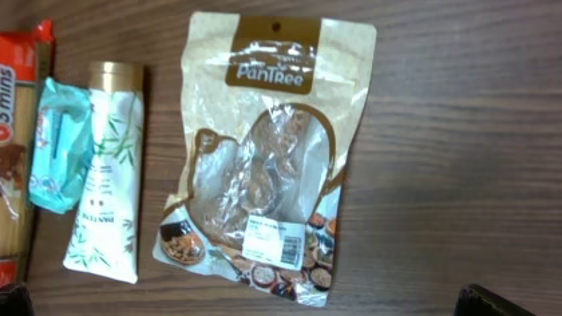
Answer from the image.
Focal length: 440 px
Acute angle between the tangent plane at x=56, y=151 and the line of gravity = 78°
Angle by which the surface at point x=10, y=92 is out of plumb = 32°
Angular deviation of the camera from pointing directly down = 15°
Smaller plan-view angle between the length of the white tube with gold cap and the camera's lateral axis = 82°
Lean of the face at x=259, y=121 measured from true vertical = 77°
